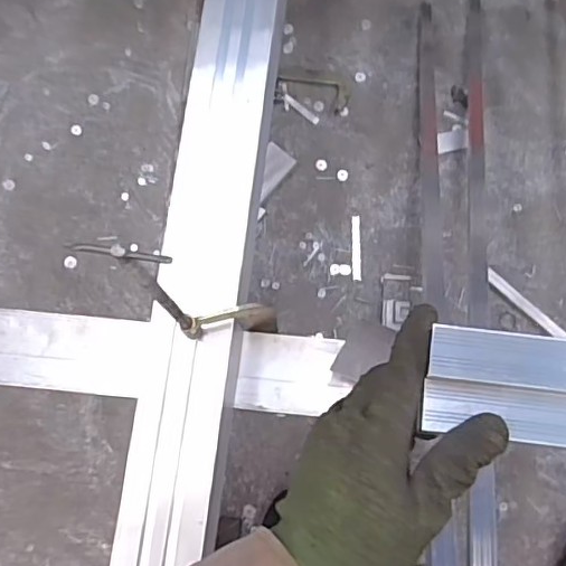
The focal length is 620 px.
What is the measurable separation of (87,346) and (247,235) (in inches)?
10.16

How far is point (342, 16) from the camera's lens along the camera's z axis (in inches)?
62.52

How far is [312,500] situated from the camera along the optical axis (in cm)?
34.3

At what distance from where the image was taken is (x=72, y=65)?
163.5 centimetres

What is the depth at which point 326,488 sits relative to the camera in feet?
1.11

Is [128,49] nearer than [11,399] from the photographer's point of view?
No

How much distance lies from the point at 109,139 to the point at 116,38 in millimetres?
275

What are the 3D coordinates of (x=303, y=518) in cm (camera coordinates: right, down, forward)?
(1.2, 12.9, 34.3)

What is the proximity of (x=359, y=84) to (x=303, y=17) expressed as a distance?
23.6 cm

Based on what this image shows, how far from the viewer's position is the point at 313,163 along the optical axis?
1498 millimetres

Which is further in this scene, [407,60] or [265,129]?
[407,60]

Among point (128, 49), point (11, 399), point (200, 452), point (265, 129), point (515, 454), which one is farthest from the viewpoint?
point (128, 49)

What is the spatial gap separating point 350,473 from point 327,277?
3.608 ft

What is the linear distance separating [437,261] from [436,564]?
43.9 cm

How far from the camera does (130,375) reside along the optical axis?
78.4cm

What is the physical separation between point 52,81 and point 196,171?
100.3cm

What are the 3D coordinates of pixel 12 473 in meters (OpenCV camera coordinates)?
(-0.569, 0.404, 1.380)

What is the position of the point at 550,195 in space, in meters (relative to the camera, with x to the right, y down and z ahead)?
(0.631, -0.207, 1.421)

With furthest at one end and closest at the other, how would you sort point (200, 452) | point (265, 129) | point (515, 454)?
1. point (515, 454)
2. point (265, 129)
3. point (200, 452)

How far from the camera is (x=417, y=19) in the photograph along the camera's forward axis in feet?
5.14

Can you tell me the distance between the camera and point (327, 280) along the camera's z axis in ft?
4.67

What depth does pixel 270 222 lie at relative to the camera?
1.47m

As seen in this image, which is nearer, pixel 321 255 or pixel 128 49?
pixel 321 255
